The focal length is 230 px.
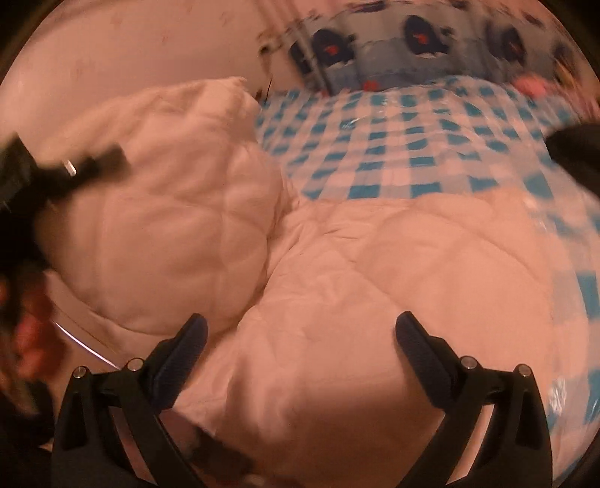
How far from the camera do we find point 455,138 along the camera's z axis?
396 mm

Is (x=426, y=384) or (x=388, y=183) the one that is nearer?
(x=426, y=384)

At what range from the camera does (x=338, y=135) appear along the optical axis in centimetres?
66.7

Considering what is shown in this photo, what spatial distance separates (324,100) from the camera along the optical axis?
0.870 meters

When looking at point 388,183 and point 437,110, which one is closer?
point 388,183

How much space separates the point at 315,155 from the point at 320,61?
0.685 metres

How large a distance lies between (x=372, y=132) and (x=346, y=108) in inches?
8.51

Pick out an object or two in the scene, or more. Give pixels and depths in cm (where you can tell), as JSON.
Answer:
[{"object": "checked cloth", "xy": [394, 143], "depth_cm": 51.6}, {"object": "jacket", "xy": [413, 270]}]

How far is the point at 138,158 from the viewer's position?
0.419ft

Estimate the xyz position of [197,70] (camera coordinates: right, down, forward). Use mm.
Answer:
(-571, -1006, 888)

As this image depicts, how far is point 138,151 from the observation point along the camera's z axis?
127mm

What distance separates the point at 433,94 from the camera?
0.552 meters

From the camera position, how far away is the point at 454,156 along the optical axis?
0.339 m

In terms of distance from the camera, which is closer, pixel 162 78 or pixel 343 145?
pixel 343 145

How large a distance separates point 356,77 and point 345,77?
0.198 ft

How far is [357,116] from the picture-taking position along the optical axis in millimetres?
682

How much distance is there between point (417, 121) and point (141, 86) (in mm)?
1157

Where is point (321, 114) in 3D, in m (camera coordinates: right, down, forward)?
(0.084, -0.537, 0.793)
